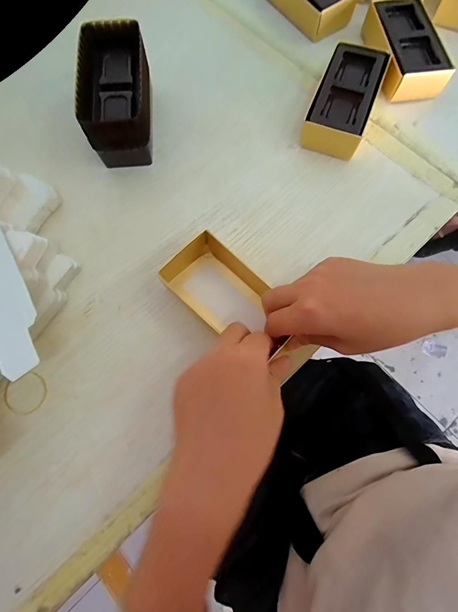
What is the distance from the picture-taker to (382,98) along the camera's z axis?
340mm

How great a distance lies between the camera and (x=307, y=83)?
0.347 meters

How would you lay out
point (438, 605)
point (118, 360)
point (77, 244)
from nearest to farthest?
1. point (438, 605)
2. point (118, 360)
3. point (77, 244)

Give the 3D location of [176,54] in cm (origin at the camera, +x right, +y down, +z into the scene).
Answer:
(-6.3, -29.7, 36.8)

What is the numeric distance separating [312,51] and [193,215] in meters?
0.252

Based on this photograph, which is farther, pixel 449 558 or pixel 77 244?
pixel 77 244

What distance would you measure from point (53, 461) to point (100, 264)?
168mm

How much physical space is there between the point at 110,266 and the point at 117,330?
61 millimetres

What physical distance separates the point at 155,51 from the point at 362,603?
0.565 meters

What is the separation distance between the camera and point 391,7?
34.1cm

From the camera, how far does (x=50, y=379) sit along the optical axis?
26.2 cm

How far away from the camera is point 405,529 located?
0.236 metres

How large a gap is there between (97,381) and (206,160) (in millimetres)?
239

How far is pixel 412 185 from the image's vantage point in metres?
0.313

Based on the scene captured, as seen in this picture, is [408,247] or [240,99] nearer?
[408,247]

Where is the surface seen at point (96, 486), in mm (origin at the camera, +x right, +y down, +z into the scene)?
(-102, 139, 238)

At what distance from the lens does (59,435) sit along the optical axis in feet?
0.819

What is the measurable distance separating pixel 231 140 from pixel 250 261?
13.8cm

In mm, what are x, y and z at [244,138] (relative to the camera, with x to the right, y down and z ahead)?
(16, -176, 327)

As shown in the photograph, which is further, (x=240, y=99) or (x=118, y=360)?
(x=240, y=99)

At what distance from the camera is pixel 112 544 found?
0.749 feet

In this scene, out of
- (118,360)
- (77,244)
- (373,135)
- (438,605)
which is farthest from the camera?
(373,135)

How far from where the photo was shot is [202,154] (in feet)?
1.064
